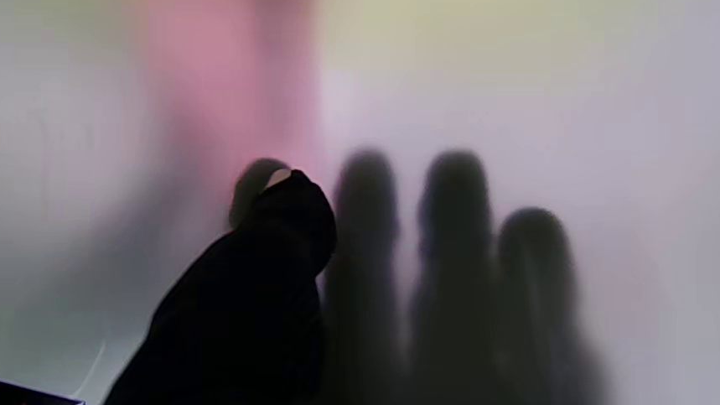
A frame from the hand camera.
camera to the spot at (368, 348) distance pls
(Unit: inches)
4.7 inches.
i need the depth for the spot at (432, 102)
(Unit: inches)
4.6 inches.
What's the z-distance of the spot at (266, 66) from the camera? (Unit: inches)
4.6 inches.
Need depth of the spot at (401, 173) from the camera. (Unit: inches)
4.6 inches.
